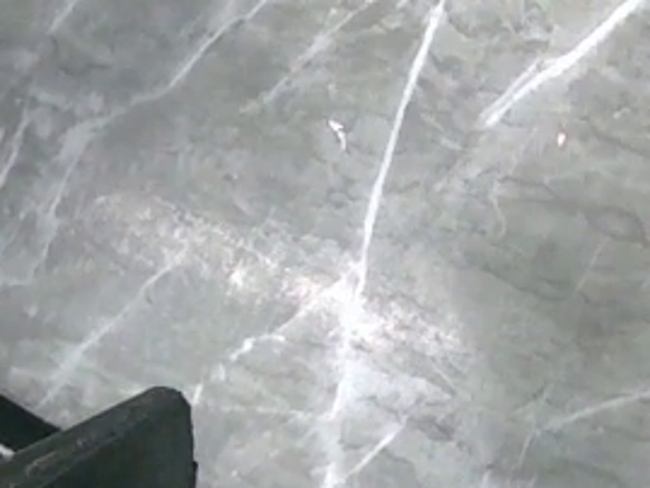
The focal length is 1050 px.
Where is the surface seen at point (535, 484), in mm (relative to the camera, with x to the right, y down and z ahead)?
(43, 49, 208)

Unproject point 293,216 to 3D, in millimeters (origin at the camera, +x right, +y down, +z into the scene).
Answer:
(-5, -6, 223)

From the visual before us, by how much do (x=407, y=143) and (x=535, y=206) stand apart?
0.029 meters

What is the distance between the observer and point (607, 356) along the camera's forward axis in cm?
19.9

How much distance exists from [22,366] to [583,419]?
12.9 cm

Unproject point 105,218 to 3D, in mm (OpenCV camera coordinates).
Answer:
(-46, -5, 241)

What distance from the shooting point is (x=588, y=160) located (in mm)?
197

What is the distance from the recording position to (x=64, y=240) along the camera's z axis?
246 millimetres

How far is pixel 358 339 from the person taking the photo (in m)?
0.220

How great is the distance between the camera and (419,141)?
21.1 cm

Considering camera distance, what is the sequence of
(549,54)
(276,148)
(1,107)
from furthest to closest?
(1,107)
(276,148)
(549,54)

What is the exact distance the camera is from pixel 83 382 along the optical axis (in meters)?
0.248

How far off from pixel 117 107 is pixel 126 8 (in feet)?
0.068

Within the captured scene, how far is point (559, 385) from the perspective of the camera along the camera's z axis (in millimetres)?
204

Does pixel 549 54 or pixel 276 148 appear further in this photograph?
pixel 276 148

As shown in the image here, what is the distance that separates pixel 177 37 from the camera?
0.230 m

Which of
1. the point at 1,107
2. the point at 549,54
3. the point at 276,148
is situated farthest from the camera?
the point at 1,107

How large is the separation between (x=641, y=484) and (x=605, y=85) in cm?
7.9

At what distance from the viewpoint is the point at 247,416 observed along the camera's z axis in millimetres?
232

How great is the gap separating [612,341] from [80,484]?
0.114 meters

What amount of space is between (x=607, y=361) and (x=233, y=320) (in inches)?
3.17
